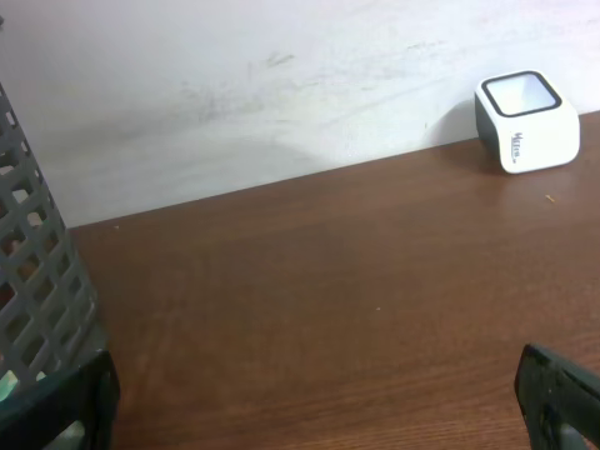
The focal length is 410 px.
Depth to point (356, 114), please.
~0.591 metres.
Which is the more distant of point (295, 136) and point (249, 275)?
Point (295, 136).
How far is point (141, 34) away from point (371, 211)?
~0.388 metres.
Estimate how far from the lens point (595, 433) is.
~0.065 metres.
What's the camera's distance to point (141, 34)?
~0.552 metres.
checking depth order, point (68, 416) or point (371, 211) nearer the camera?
Point (68, 416).
